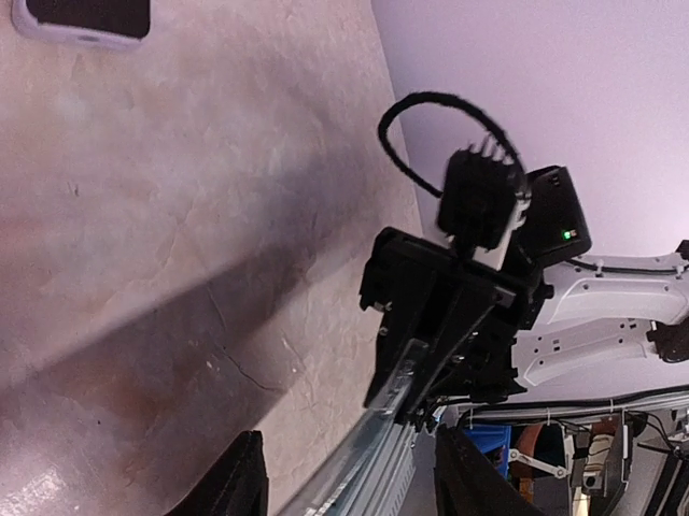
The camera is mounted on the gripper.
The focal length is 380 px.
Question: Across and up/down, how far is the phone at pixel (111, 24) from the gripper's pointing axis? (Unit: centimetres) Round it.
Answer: Left: 11 centimetres, then up: 13 centimetres.

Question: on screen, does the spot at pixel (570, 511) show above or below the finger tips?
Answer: Below.

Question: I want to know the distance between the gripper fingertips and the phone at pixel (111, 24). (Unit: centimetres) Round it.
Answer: Roughly 19 centimetres.

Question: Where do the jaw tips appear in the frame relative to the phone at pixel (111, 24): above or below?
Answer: Below.

